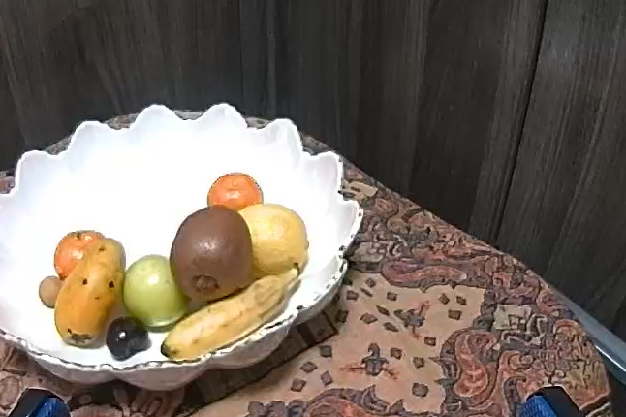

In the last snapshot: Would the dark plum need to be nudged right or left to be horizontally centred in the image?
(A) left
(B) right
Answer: B
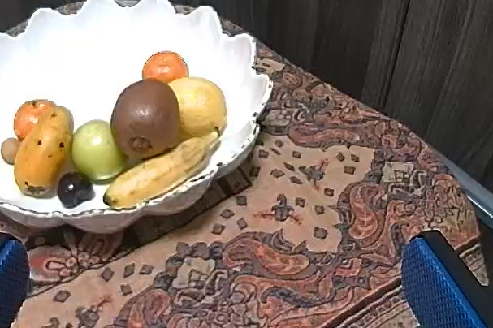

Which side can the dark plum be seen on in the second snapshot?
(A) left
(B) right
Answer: A
